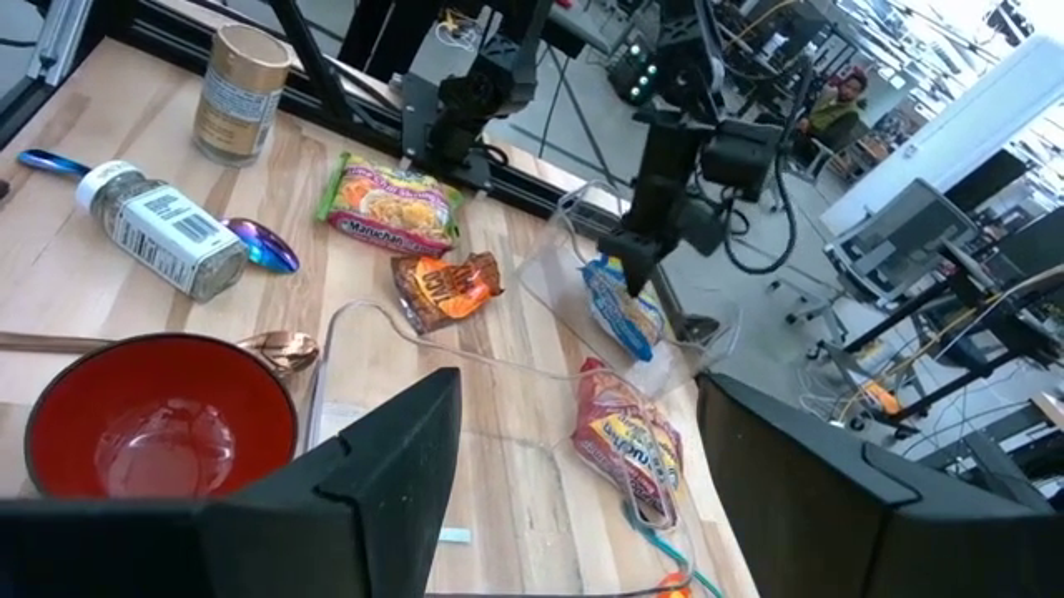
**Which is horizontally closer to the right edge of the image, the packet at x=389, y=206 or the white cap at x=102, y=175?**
The packet.

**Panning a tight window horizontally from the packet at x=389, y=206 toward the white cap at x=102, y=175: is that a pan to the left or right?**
Left.

